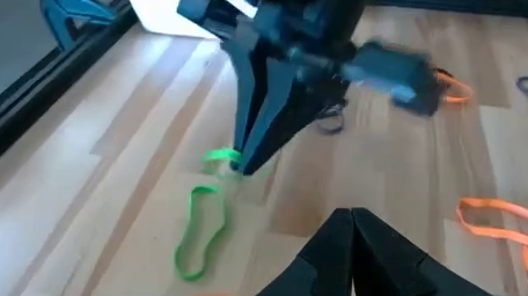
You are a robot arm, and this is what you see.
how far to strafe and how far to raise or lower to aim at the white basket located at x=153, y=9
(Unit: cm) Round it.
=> 20 centimetres left / 7 centimetres up
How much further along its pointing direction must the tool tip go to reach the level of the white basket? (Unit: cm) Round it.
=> 36 centimetres
